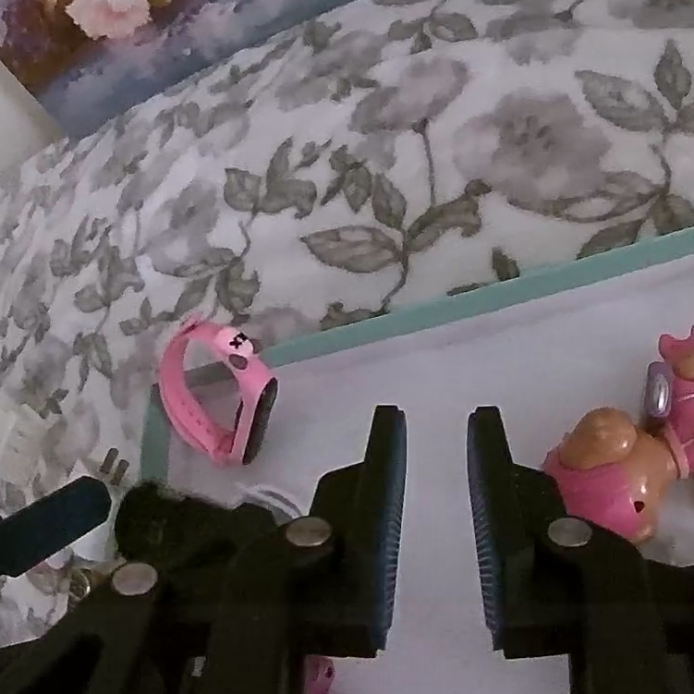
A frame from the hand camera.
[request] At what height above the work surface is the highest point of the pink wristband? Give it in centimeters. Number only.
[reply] 5.1
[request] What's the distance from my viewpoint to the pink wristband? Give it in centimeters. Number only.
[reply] 20.8
